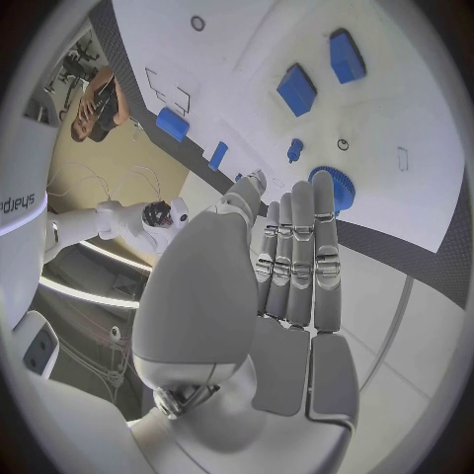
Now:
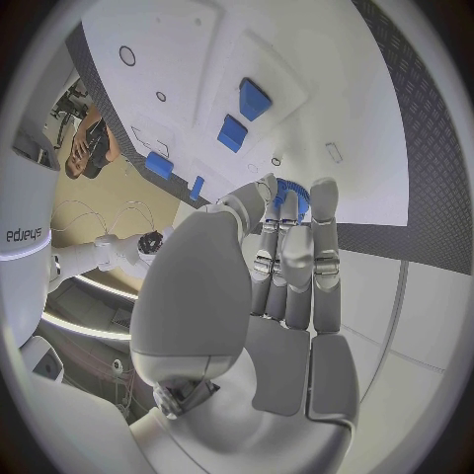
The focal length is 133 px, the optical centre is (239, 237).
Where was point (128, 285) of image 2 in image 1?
[131, 253]
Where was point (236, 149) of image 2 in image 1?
[300, 112]
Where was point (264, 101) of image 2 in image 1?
[358, 67]
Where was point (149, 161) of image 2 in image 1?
[162, 118]
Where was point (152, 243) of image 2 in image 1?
[158, 214]
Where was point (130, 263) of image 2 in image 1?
[133, 234]
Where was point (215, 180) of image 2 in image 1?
[242, 151]
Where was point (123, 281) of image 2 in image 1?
[126, 249]
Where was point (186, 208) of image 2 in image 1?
[193, 179]
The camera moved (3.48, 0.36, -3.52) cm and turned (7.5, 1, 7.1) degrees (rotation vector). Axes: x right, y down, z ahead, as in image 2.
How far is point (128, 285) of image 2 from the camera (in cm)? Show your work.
Same point in image 1: (131, 253)
Lens distortion: too large to triangulate
Depth ≈ 198.9 cm
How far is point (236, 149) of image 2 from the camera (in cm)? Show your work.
Same point in image 1: (300, 112)
Lens distortion: too large to triangulate
Depth ≈ 11.3 cm
